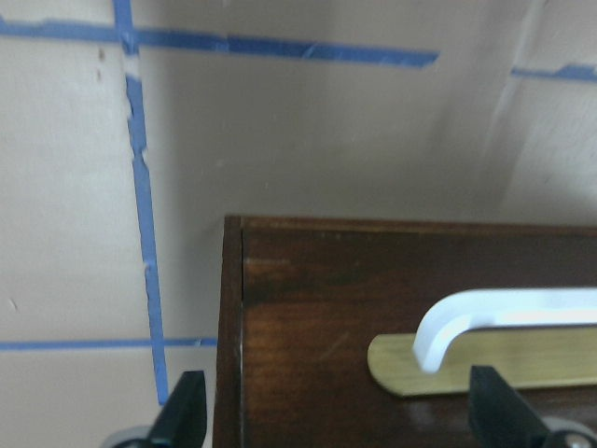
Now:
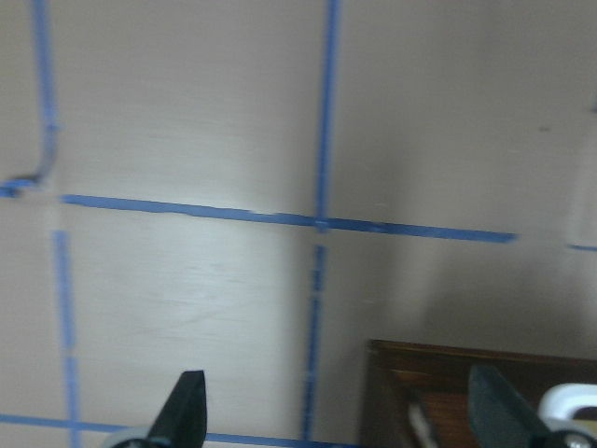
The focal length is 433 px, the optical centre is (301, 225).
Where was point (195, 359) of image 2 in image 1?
out of view
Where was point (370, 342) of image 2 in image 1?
[225, 219]
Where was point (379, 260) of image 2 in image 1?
[228, 99]
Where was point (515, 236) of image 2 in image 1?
[436, 56]
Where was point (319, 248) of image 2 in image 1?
[128, 80]
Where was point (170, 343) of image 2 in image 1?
out of view
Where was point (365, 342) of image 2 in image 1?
[222, 218]
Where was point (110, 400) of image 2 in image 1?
out of view
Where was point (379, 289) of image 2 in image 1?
[233, 144]
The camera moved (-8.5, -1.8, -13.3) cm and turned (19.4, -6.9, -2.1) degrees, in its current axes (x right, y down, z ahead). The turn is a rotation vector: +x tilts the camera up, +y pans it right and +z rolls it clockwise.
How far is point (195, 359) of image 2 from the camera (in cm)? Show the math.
Match in image 1: out of view, so can't triangulate
Depth by eye ~ 43.1 cm
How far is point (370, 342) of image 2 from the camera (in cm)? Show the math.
Match in image 1: (225, 219)
Lens distortion: small
Corrected for the turn = (225, 219) rotated by (-19.4, 6.9, 2.1) degrees = (273, 368)
Parallax in x = 273 - 370 = -97 px
Pixels from centre = 273 - 301 = -28 px
Depth = (focal length * move right - pixels from centre * move ahead) / parallax = (433 * (-8.5) - (-28) * (-13.3)) / (-97) = (-3680.5 - 372.4) / (-97) = -4052.9 / (-97) = 41.8 cm
